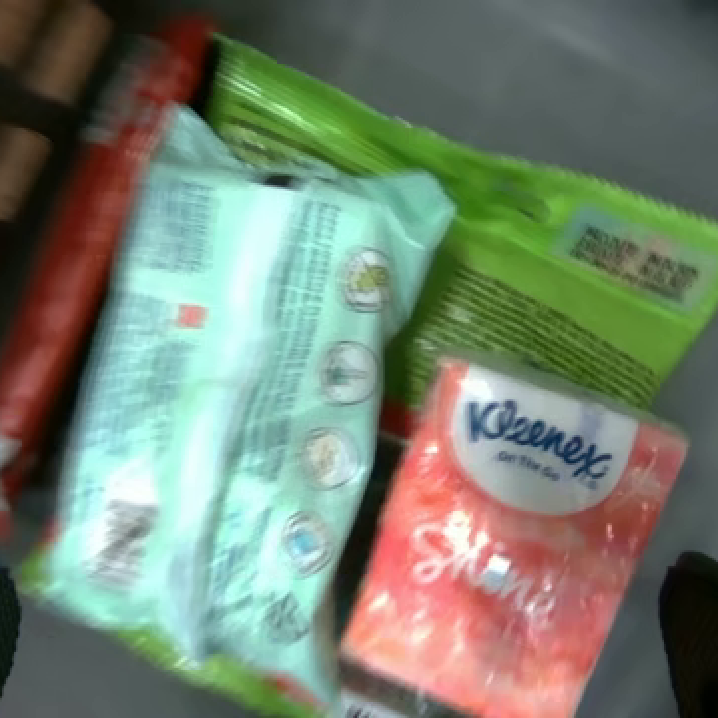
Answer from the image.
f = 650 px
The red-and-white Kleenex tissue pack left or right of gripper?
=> right
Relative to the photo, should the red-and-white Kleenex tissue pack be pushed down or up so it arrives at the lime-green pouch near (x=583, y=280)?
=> up
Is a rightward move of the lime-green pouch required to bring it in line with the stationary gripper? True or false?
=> False.
